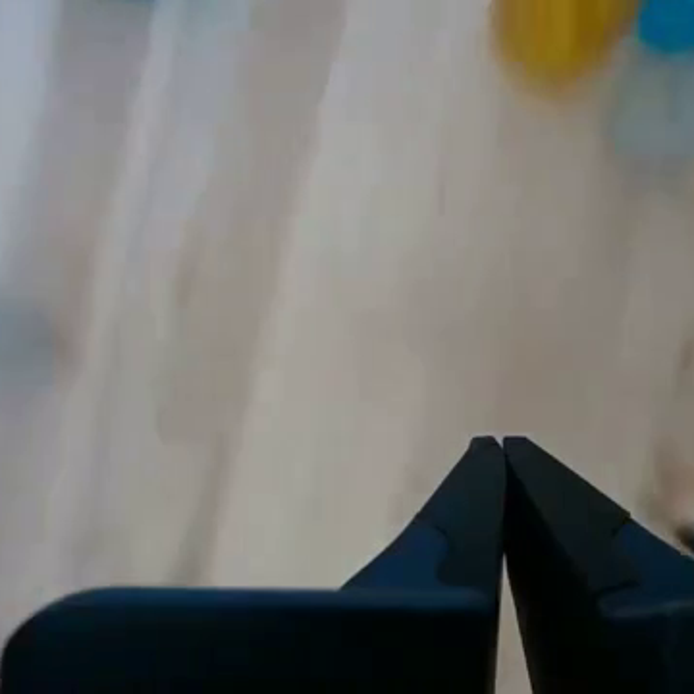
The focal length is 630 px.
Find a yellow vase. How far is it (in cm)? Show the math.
Location: (556, 35)
Opposite edges: (498, 43), (613, 43)
Apparent span = 613 - 498 = 115 px
True span: about 6.4 cm
Depth = focal length * true span / apparent span = 630 * 6.4 / 115 = 35.1 cm
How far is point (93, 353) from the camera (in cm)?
34.0
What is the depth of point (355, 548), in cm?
36.7
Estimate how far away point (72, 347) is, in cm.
33.9
